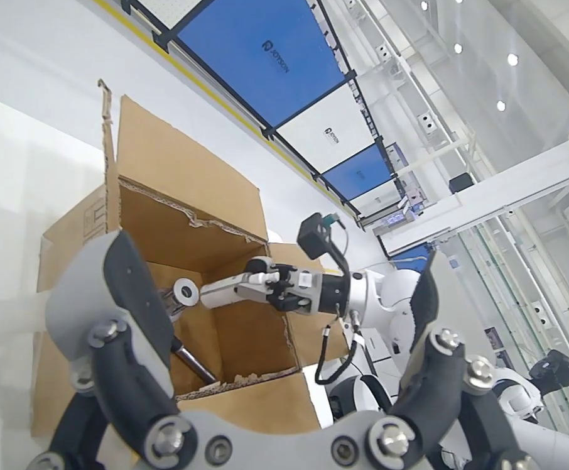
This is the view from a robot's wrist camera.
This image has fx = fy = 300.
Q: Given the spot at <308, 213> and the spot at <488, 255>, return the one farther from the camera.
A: The spot at <488, 255>, by depth.
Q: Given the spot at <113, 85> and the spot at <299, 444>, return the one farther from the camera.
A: The spot at <113, 85>, by depth.
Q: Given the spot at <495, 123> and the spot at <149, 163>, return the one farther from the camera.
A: The spot at <495, 123>, by depth.
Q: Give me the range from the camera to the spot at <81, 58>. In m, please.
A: It's 1.44 m away.
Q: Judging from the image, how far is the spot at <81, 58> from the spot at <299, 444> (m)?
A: 1.95 m or so.
